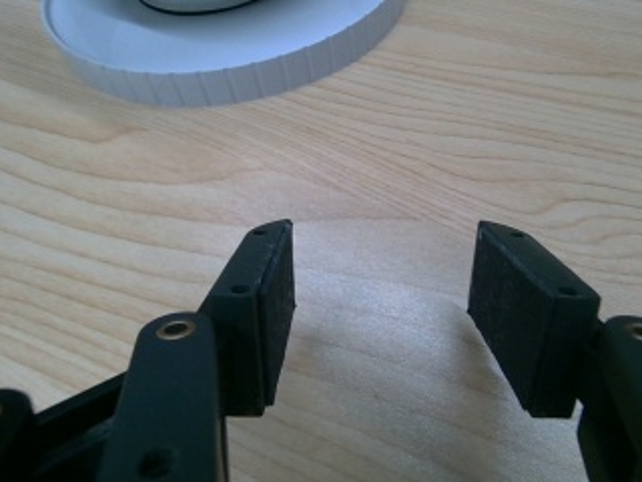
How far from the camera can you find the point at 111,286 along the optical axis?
0.131 meters

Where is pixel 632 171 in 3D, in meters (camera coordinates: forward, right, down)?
(0.132, 0.100, -0.022)

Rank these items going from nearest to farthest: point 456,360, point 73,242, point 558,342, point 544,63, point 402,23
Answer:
point 558,342 → point 456,360 → point 73,242 → point 544,63 → point 402,23

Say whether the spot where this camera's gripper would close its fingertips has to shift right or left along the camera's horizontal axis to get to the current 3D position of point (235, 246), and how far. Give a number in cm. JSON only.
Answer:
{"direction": "left", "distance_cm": 4.2}

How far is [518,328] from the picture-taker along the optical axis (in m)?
0.077

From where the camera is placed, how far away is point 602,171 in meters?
0.133

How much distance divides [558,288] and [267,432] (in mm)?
72

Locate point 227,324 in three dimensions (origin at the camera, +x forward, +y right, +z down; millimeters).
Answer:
(71, -15, 13)

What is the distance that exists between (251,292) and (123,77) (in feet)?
0.451

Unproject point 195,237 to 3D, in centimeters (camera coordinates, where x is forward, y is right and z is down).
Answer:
(13.8, -3.8, -0.1)

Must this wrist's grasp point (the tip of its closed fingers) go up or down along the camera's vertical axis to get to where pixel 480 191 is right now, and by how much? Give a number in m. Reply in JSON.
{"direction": "up", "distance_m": 0.022}

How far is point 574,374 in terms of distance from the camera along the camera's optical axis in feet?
0.231

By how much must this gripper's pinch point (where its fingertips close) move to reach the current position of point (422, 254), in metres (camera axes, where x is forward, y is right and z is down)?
(0.014, 0.014, -0.003)

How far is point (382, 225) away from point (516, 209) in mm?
41

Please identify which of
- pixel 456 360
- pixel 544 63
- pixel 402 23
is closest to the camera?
pixel 456 360

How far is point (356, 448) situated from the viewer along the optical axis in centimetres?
9.9

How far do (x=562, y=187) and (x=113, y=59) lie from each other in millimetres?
171

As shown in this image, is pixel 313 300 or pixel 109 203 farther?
pixel 109 203

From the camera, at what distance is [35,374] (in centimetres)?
11.9

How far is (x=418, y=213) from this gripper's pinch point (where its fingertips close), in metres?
0.030

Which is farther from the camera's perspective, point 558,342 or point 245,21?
point 245,21

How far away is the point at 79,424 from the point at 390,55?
0.543ft

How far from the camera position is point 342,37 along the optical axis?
0.549 ft

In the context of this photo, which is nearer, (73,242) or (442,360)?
(442,360)

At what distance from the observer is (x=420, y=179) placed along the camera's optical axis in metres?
0.140

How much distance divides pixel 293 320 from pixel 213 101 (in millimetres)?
97

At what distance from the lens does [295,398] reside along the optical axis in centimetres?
10.7
